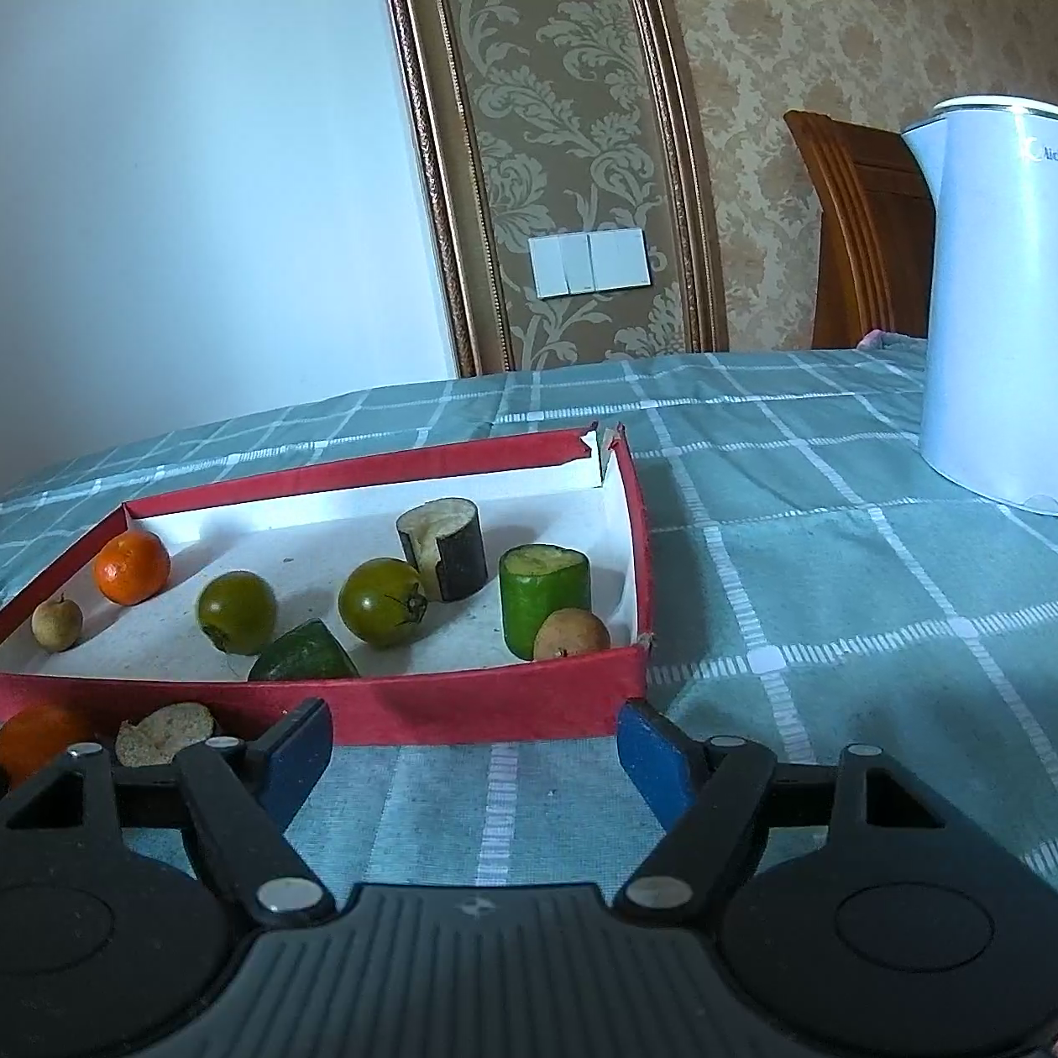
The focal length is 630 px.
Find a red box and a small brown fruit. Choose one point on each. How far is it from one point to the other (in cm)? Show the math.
Red box: at (302, 528), depth ~ 36.1 cm
Small brown fruit: at (573, 631), depth ~ 19.7 cm
Offset across the image ~ 13.9 cm
Depth offset = 36.1 - 19.7 = 16.4 cm
Distance = sqrt(offset across the image**2 + depth offset**2) = sqrt(13.9**2 + 16.4**2) = 21.5 cm
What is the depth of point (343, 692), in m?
0.183
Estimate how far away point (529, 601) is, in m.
0.219
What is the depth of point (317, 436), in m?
0.559
